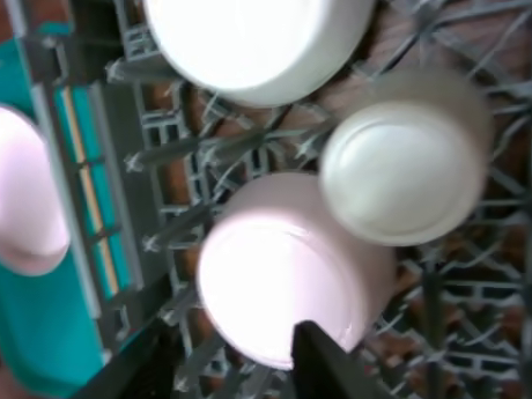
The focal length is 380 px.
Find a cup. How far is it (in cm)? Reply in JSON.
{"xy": [403, 169], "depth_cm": 13.6}
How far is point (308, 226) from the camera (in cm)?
18.4
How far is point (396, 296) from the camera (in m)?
0.26
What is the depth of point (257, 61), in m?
0.17
